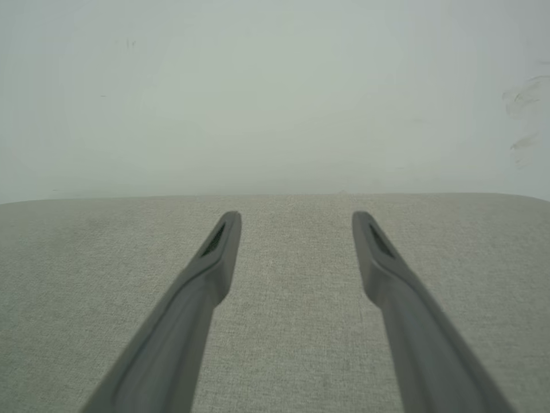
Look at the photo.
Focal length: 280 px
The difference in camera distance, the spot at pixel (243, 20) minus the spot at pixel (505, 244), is 190 mm.
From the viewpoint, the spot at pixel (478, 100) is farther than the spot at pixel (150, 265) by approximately 150 mm.
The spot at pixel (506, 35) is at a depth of 425 mm.
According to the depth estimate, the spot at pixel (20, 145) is 724 mm from the camera.
